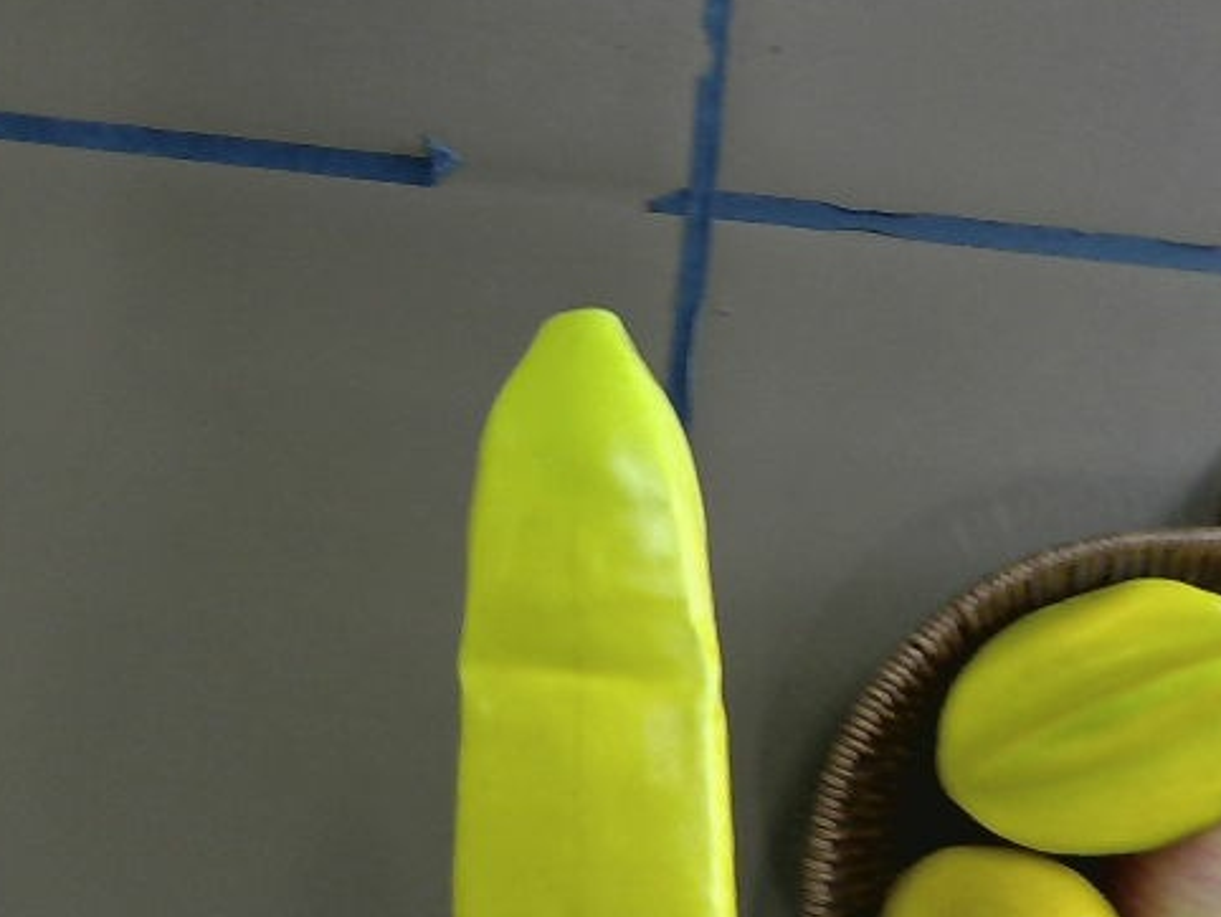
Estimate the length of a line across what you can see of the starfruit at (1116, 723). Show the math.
True size ≈ 7.3 cm
Opposite edges: (1074, 596), (1157, 844)
Size in pixels = √((1157 − 1074)² + (844 − 596)²) = 262 px
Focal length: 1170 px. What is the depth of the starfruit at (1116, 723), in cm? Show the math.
Distance from the camera = focal length × true size / size in pixels = 1170 × 7.3 / 262 = 32.6 cm
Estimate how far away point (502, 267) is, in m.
0.41
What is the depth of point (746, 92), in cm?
41.3
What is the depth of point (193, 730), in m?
0.40
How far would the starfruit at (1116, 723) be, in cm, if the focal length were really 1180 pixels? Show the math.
Distance from the camera = focal length × true size / size in pixels = 1180 × 7.3 / 262 = 32.9 cm
